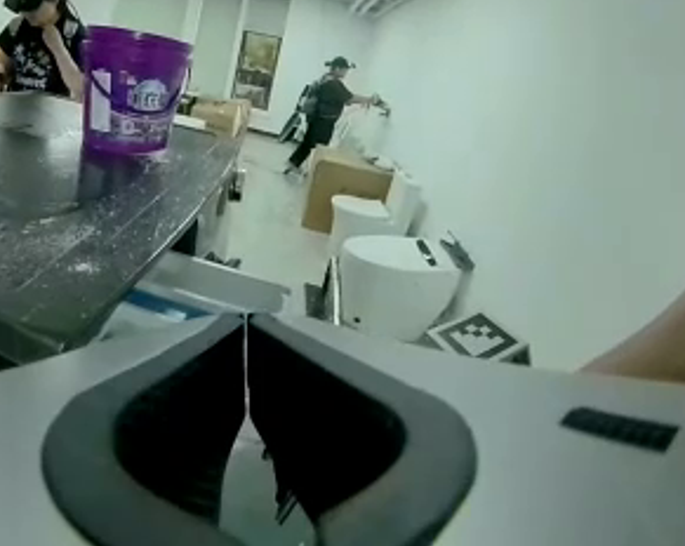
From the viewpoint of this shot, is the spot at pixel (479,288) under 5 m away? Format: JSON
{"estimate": true}
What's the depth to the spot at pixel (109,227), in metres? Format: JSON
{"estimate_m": 0.258}
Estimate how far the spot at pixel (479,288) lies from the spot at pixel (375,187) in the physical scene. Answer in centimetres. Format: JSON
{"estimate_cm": 133.6}
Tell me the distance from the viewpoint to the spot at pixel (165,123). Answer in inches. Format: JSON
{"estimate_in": 17.0}
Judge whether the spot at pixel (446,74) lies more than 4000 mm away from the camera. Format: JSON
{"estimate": false}
